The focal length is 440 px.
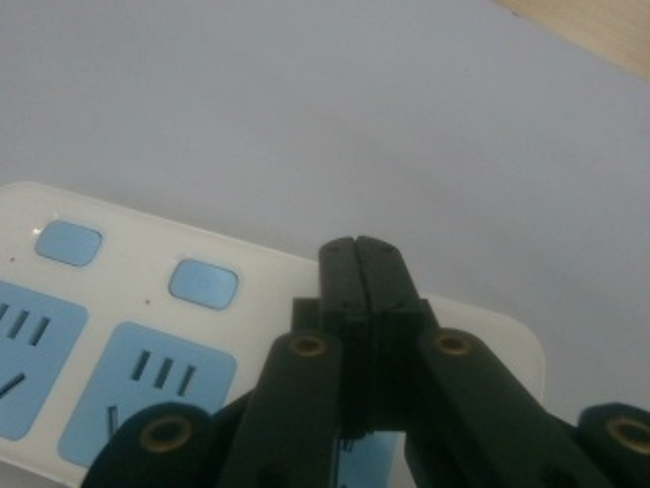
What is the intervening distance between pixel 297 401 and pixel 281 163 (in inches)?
4.94

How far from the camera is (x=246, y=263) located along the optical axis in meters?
0.123

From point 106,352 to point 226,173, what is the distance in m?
0.082

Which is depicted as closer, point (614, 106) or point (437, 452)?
point (437, 452)

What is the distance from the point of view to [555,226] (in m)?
0.164

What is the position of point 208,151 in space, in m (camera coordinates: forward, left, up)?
(0.173, 0.046, 0.037)

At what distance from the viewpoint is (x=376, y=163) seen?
0.173m

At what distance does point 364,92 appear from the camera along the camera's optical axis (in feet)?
0.615

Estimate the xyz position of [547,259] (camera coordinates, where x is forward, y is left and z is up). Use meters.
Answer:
(0.159, -0.079, -0.005)

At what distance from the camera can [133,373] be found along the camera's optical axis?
110 mm

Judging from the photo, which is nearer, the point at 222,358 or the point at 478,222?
the point at 222,358

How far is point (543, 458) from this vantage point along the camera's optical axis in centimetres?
4.9

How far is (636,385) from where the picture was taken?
142 mm

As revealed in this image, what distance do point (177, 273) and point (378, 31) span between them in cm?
14.8

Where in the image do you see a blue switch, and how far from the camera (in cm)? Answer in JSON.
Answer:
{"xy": [204, 281], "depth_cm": 12.0}

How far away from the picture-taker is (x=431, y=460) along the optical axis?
0.222 ft

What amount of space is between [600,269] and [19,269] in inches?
7.35

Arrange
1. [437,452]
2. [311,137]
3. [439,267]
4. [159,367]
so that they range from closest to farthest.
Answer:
[437,452]
[159,367]
[439,267]
[311,137]
